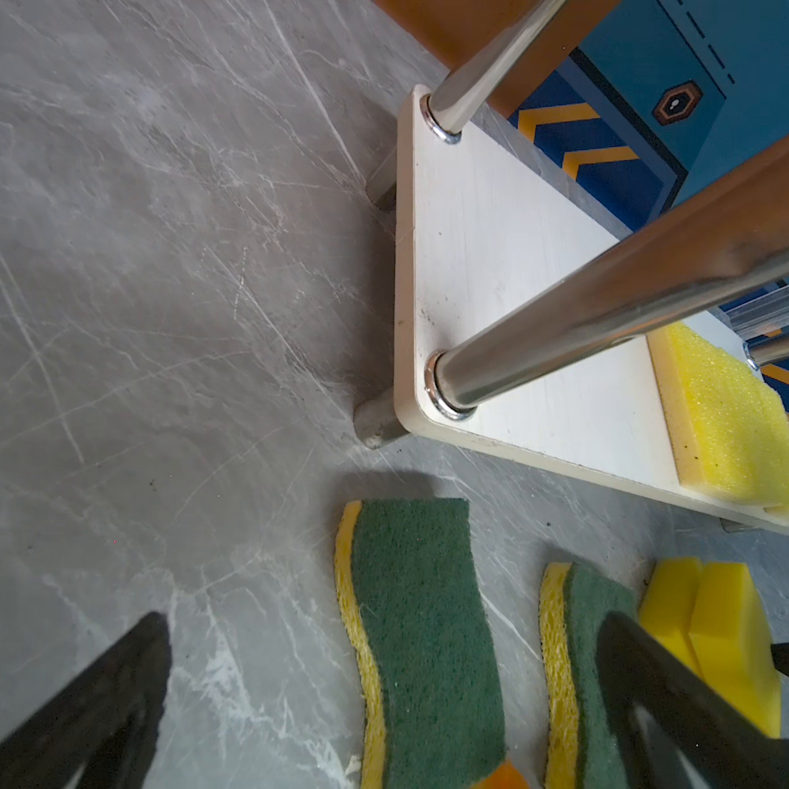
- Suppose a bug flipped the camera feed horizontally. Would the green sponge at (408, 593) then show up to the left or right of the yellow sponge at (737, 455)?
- Right.
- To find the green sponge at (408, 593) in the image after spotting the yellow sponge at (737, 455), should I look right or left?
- Left.
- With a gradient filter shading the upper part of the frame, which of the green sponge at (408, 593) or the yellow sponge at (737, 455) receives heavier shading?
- The yellow sponge.
